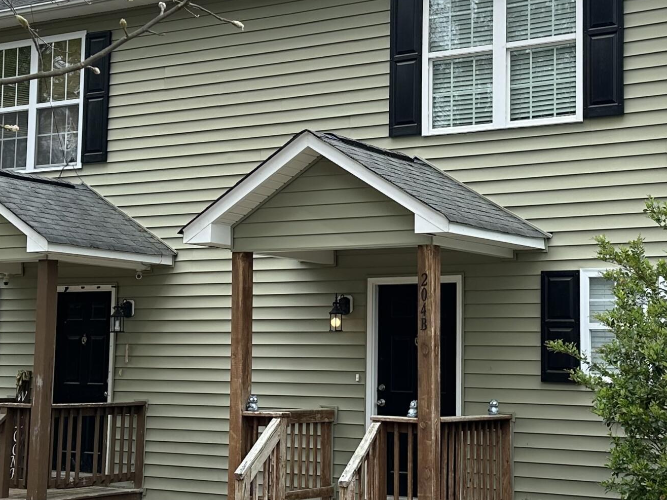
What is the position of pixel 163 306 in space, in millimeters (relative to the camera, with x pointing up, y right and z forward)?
(-562, -1703, 12187)

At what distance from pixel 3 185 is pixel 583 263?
533 cm

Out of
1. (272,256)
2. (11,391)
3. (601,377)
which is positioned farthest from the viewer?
(11,391)

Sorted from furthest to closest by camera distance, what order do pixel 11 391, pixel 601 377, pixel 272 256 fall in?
pixel 11 391 > pixel 272 256 > pixel 601 377

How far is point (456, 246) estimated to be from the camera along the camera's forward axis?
9346 millimetres

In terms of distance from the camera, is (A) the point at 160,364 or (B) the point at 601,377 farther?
(A) the point at 160,364

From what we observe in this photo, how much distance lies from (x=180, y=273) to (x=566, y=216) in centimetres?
409

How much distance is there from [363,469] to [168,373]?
3.48 meters

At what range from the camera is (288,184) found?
984 centimetres

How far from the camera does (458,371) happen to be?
34.1 feet

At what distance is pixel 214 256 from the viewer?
1194cm

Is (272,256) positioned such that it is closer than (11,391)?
Yes

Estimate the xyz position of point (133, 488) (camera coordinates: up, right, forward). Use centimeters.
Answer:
(-235, -198, 1204)

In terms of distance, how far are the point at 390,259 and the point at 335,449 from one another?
5.86 feet

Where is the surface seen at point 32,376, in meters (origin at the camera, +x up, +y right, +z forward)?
(-1.25, -2.97, 12.03)

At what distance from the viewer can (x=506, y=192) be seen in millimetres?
10269

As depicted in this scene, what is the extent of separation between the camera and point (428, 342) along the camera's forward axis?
907 cm

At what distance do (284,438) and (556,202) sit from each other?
9.77 ft

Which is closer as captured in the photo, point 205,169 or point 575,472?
point 575,472

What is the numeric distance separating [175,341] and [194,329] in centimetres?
27

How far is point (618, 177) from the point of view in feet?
31.9

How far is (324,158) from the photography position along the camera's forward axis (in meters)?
9.58

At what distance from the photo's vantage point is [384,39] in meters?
11.1
